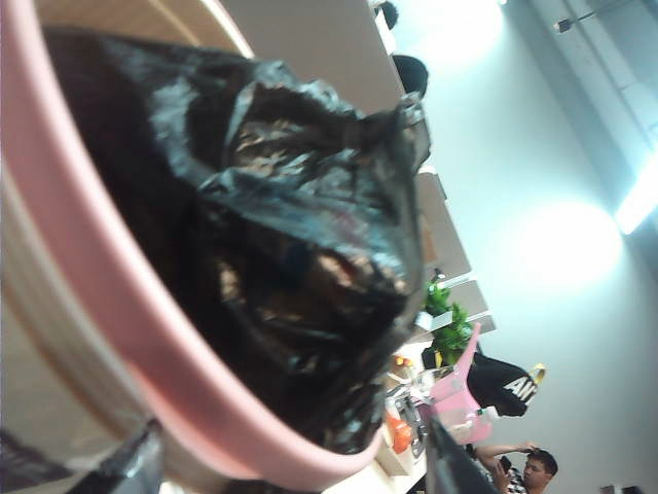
(1) teleop check: sideways distance from claw to the black garbage bag at pixel (265, 198)?
Solution: 0.015 m left.
(2) Where is the black garbage bag at pixel (265, 198) vertically relative to where my hand is pointing, in the wrist camera image?
[A] 0.021 m down
[B] 0.021 m up
Solution: [B] 0.021 m up
(3) Given the gripper's current pointing direction, how far ahead of the fingertips is the black garbage bag at pixel (265, 198)?
[A] 0.021 m
[B] 0.074 m
[C] 0.039 m
[D] 0.141 m
Solution: [B] 0.074 m
